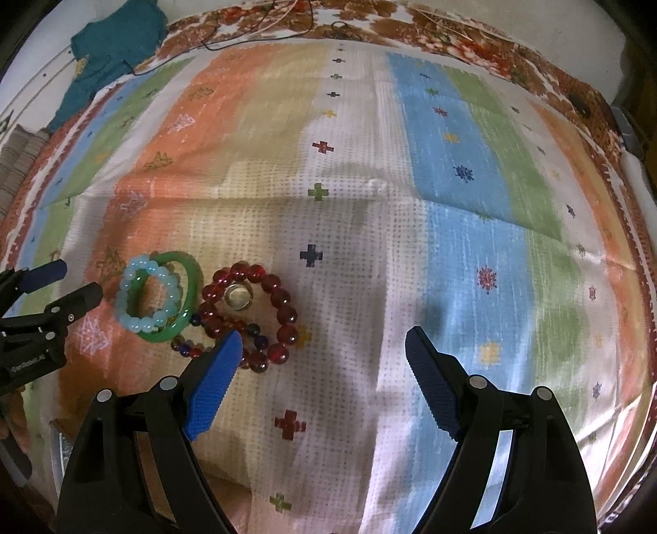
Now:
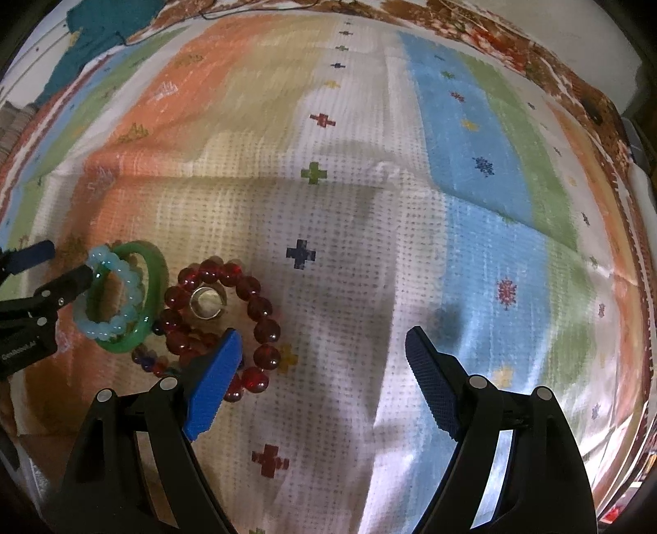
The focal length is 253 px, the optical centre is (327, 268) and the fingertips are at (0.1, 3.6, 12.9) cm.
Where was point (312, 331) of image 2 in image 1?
[322, 314]
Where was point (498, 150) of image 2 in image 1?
[477, 157]
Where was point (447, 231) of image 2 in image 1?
[428, 230]
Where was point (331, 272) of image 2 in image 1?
[335, 268]
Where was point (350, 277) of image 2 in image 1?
[350, 271]
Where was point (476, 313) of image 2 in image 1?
[458, 296]
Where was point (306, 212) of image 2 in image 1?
[314, 223]
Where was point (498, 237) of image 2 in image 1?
[476, 232]
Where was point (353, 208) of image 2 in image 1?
[350, 218]
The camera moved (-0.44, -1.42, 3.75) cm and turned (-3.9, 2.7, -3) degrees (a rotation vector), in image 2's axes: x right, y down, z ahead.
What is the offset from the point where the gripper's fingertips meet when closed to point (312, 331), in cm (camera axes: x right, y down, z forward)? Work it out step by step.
Match in image 1: (322, 314)
Lens distortion: small
Corrected for the turn = (322, 314) rotated by (3.9, -2.7, 3) degrees = (308, 296)
Shift in y = 296 - 331 = -35 px
Pixels from centre = 296 - 268 = 28 px
Depth = (focal length × move down - pixels from centre × move ahead) / shift = (253 × (-1.42) - 28 × 3.75) / (-35) = (-359.26 - 105) / (-35) = -464.26 / (-35) = 13.3 cm
Right of the camera = (x - centre x) × depth / focal length = (312 - 327) × 13.3 / 253 = -0.8 cm
Down from the camera = (y - centre y) × depth / focal length = (331 - 268) × 13.3 / 253 = 3.3 cm
Offset = (right, down, depth) - fingertips = (-0.8, 3.3, 13.3) - (0.1, 3.6, 12.9) = (-0.9, -0.3, 0.4) cm
Would the fingertips close on that exact spot? yes
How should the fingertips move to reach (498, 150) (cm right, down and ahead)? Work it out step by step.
Match in image 1: (477, 157)
Lens distortion: too large to triangulate
Depth ≈ 19.0 cm
Right of the camera ≈ 17.0 cm
Down from the camera ≈ -11.8 cm
Offset = (right, down, depth) - fingertips = (17.0, -11.8, 19.0) - (0.1, 3.6, 12.9) = (16.9, -15.4, 6.1) cm
Would the fingertips close on that exact spot? no
